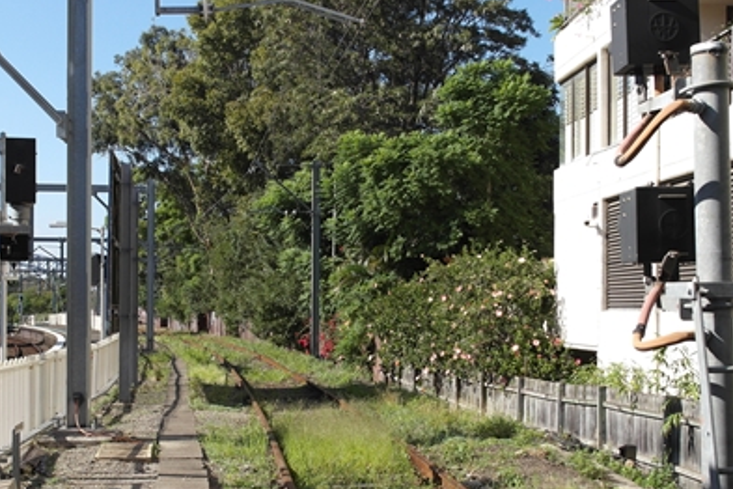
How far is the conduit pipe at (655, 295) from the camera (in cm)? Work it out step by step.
Edges: (668, 251), (684, 342)
True size: about 35.4 cm
Size in the image = sqrt((684 - 668)^2 + (342 - 251)^2) = 92 px
Focal length: about 1090 px
Depth = focal length * true size / size in the image = 1090 * 35.4 / 92 = 419.4 cm
